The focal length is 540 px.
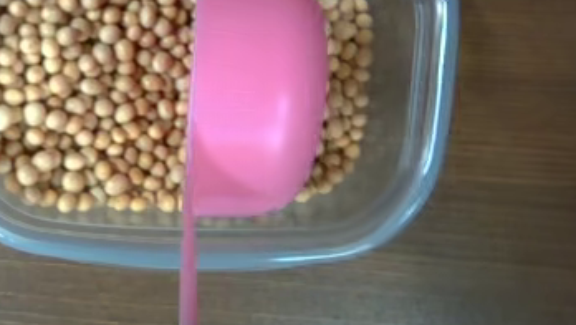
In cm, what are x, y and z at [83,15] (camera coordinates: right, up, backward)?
(-6.6, 4.8, -16.6)

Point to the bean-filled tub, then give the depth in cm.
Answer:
(421,67), 18.2 cm

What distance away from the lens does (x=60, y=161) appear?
16.6 centimetres

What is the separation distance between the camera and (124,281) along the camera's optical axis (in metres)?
0.23

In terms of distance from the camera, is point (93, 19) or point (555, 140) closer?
point (93, 19)

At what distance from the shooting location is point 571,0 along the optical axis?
0.890ft

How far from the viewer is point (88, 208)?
168 millimetres

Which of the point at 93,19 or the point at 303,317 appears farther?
the point at 303,317

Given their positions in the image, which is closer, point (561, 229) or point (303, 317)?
point (303, 317)

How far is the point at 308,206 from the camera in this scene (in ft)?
0.66

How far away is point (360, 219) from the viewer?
0.608 ft

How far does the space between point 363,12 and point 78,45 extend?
0.10m

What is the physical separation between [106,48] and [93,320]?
0.13m

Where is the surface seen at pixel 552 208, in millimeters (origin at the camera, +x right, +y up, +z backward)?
(125, -22, -284)

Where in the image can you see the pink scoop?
(250,93)

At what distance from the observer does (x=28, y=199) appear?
0.518 feet

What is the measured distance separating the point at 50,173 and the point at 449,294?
0.651 ft

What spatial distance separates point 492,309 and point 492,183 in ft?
0.21

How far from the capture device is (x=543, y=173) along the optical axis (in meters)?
0.28
